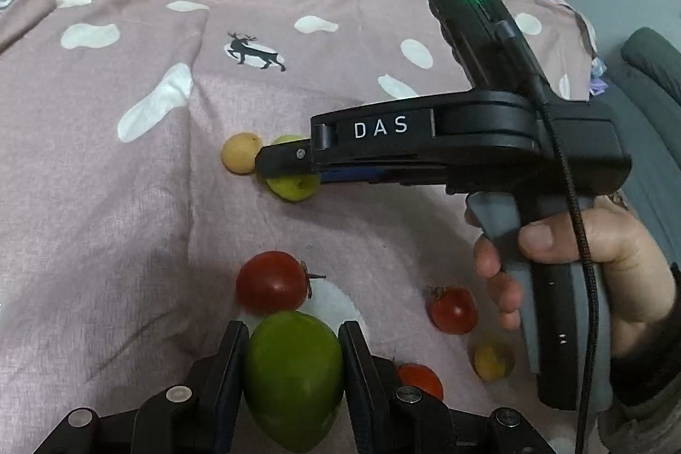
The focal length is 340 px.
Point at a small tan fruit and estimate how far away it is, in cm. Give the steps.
Position in the image: (240, 149)
Opposite edges: (233, 173), (246, 132)
Apparent span = √((246 - 233)² + (173 - 132)²) = 43 px
Real span ≈ 2.7 cm
Distance from the camera = focal length · real span / apparent span = 340 · 2.7 / 43 = 21.3 cm
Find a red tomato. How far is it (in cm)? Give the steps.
Position in the image: (271, 283)
Opposite edges: (236, 290), (307, 275)
Apparent span = √((307 - 236)² + (290 - 275)²) = 73 px
Real span ≈ 3.2 cm
Distance from the camera = focal length · real span / apparent span = 340 · 3.2 / 73 = 14.9 cm
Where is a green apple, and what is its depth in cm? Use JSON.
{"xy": [295, 188], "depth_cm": 19.1}
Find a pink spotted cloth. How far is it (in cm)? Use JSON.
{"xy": [57, 233], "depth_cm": 14.0}
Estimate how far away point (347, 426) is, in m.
0.13
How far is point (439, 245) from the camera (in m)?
0.23
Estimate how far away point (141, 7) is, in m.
0.34
